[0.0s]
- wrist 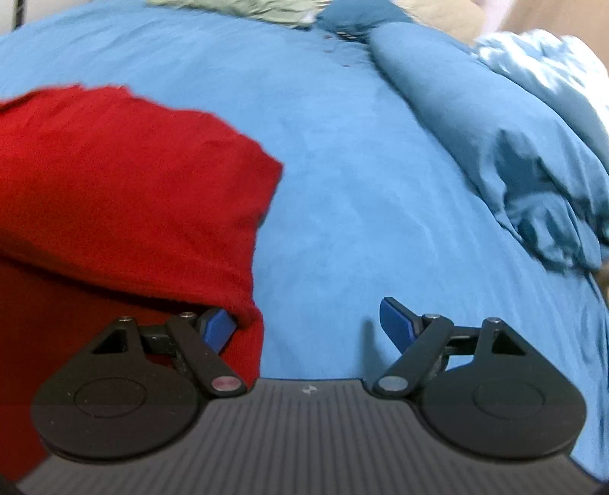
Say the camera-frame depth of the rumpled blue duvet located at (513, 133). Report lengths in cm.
23.1 cm.
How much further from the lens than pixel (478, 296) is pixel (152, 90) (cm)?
5.0 cm.
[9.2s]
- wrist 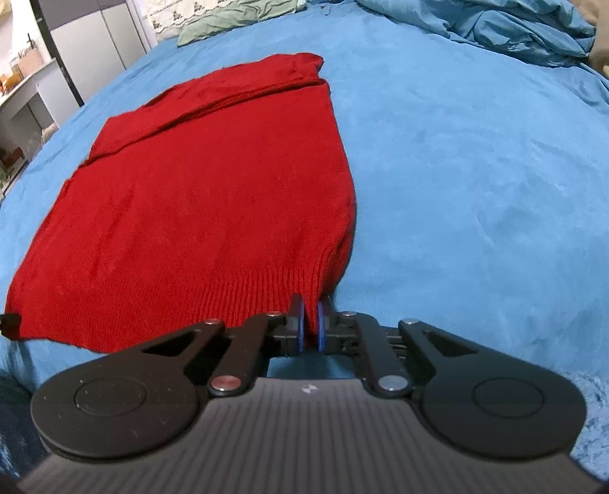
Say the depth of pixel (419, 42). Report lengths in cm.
41.9 cm.
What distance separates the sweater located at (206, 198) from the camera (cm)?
21.9 cm.
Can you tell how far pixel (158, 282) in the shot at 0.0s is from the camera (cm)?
10.3 cm.
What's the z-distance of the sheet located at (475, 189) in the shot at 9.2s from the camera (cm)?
19.1 cm.
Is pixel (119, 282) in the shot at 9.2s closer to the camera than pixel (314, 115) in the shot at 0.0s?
Yes.
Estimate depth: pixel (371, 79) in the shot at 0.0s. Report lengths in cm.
53.6 cm.
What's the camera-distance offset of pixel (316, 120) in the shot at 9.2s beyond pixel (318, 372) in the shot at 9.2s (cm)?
15.7 cm.
